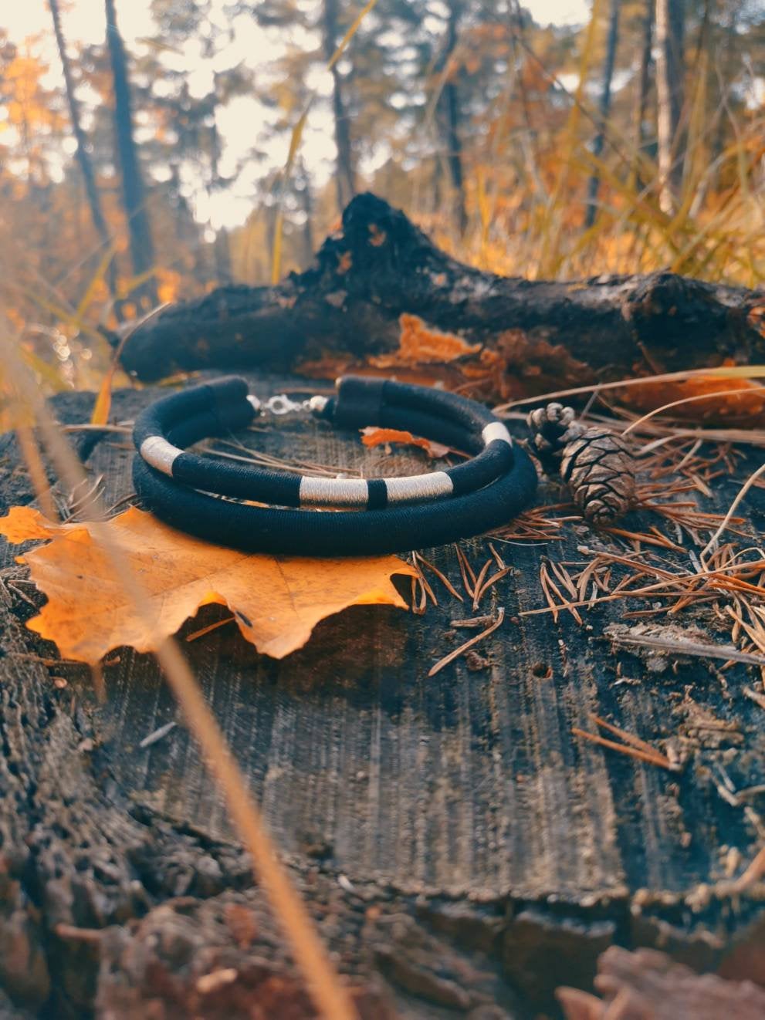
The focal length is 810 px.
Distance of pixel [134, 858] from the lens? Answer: The depth is 10.2 centimeters.
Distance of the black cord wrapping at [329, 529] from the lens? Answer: The depth is 14.7 centimeters.
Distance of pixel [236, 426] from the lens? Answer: The depth is 21.2 centimeters.
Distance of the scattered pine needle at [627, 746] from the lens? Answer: The depth is 11.8 centimeters.
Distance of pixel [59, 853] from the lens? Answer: The depth is 10.0 centimeters.
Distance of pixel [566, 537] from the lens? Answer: The depth is 16.0 centimeters.
